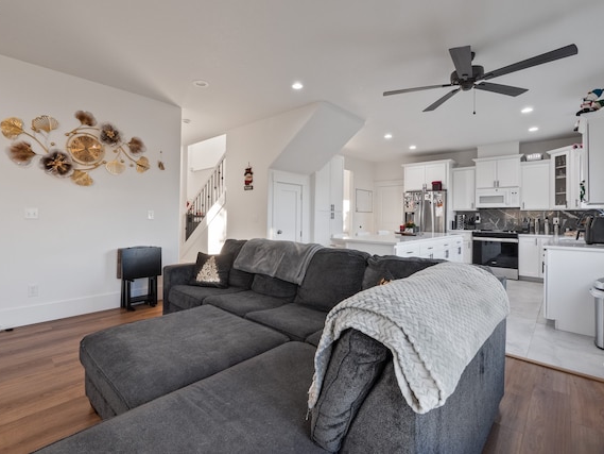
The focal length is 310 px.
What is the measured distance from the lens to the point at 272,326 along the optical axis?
79.7 inches

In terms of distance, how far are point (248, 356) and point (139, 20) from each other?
2.74 meters

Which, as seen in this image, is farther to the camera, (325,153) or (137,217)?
(325,153)

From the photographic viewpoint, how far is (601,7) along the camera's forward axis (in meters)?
2.41

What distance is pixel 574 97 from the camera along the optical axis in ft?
13.7

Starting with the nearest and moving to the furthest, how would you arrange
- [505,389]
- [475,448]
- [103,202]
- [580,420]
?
[475,448] → [580,420] → [505,389] → [103,202]

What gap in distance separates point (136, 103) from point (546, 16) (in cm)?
438

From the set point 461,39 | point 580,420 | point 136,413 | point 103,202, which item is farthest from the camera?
point 103,202

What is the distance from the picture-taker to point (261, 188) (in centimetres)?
518

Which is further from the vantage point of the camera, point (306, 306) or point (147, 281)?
point (147, 281)

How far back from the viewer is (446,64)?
3.26m

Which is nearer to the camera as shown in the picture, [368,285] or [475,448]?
[475,448]

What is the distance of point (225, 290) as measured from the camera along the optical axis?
2853 mm

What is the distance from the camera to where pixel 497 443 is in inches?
65.4

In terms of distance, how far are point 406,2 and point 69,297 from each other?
14.5 ft

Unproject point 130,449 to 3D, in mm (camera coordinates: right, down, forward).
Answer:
(-509, 655, 890)

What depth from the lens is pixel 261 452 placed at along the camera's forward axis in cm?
90

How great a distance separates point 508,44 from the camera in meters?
2.90

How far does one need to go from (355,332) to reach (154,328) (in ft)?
4.68

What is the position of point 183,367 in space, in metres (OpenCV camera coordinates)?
(-0.56, 0.66, 1.42)

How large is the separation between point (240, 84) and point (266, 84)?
32 cm

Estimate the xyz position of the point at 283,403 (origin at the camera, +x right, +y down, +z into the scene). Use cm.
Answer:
(-7, 65, 114)

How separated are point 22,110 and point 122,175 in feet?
3.73
